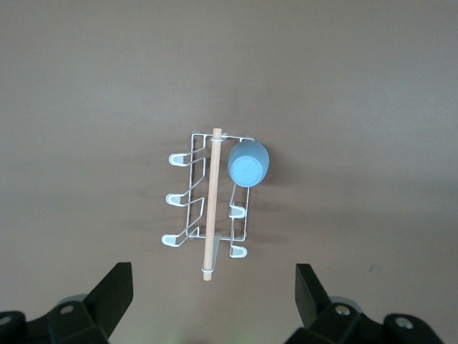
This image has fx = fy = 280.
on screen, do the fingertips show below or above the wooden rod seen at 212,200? below
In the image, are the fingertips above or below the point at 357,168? below
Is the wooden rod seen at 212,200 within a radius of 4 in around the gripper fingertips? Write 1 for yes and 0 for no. 0
